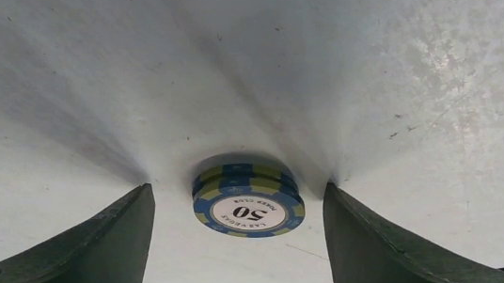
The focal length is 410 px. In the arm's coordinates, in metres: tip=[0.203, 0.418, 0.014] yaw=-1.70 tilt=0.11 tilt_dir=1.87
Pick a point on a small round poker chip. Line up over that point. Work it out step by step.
Small round poker chip: pixel (245, 207)
Going straight down, the gripper lands at: (237, 197)
Error right in the picture: about 0.004 m
Error up in the picture: about 0.002 m
Picture right, in the arm's axes = (cos(yaw), sin(yaw)) = (cos(-1.70), sin(-1.70)) = (-0.129, -0.992)
Picture up, in the arm's axes = (-sin(yaw), cos(yaw)) = (0.992, -0.129)
Move = error right * picture right + error up * picture up = 0.004 * (-0.129, -0.992) + 0.002 * (0.992, -0.129) = (0.001, -0.004) m
Target = tip + move = (0.203, 0.418) + (0.001, -0.004) = (0.204, 0.414) m
Length of the move = sqrt(0.001^2 + (-0.004)^2) = 0.004 m
Lined up before the move (within 0.02 m)? 0.004 < 0.02, so yes
